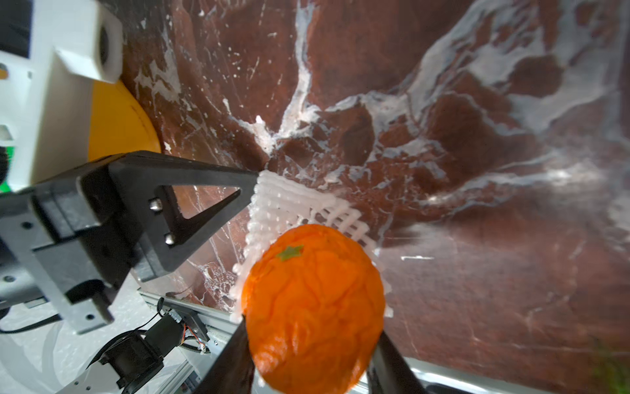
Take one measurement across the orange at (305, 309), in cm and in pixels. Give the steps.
Physical size ≈ 4.8 cm
Opposite edges: (242, 309), (384, 309)
Size in pixels = 384 − 242 = 142 px
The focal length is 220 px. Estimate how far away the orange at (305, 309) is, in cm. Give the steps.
Distance = focal length × physical size ÷ size in pixels = 220 × 4.8 ÷ 142 = 7.4 cm
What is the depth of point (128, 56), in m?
0.192
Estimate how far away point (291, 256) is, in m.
0.078
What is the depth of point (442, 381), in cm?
15.6
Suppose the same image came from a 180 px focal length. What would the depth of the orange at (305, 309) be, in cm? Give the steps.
Distance = focal length × physical size ÷ size in pixels = 180 × 4.8 ÷ 142 = 6.1 cm
